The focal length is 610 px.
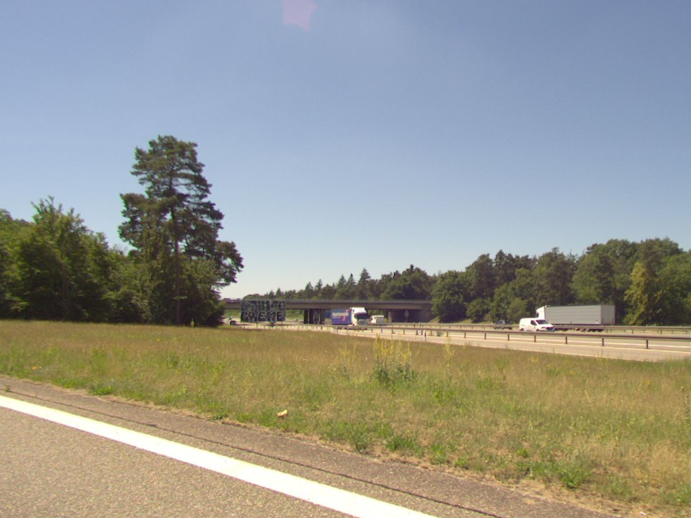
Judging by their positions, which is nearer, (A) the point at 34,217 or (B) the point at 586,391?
(B) the point at 586,391

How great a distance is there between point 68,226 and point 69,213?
1.36 meters

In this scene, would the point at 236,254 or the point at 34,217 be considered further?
the point at 236,254

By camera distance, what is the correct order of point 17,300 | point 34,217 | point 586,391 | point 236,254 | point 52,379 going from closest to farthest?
point 586,391
point 52,379
point 17,300
point 34,217
point 236,254

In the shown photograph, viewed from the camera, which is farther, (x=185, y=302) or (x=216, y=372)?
(x=185, y=302)

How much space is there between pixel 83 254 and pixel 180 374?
50003 mm

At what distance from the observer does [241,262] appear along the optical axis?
7406 cm

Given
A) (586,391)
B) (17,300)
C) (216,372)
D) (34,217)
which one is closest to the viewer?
(586,391)

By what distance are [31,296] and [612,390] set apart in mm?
51201

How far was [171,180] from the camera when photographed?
56.0 m

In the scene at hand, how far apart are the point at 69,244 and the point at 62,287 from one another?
4405 millimetres

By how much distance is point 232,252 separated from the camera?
237 ft

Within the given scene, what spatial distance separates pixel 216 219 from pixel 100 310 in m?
12.4

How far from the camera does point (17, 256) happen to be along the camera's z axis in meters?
52.2

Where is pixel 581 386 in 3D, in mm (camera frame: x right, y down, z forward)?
(4235, 2226, 10379)

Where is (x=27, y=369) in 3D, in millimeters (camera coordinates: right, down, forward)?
(-5980, 2072, 12307)

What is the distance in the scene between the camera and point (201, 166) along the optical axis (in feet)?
198

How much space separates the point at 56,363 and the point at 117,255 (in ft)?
167

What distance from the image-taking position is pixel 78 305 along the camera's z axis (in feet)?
176

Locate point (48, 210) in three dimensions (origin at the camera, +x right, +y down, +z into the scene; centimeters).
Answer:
(-2495, -389, 5564)

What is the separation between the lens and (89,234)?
200 feet

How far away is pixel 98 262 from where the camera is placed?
61.6m

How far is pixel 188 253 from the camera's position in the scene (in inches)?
2932
